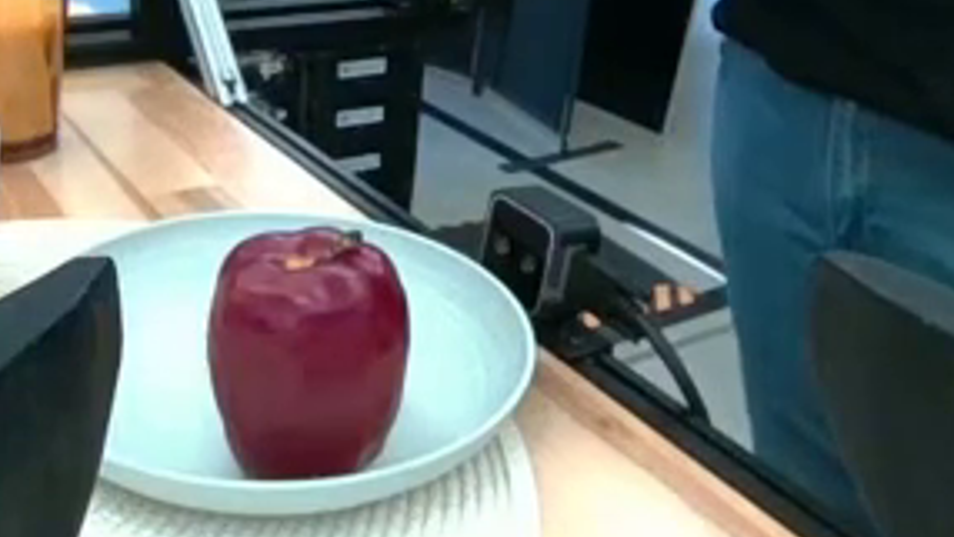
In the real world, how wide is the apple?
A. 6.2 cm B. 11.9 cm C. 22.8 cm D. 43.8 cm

A. 6.2 cm

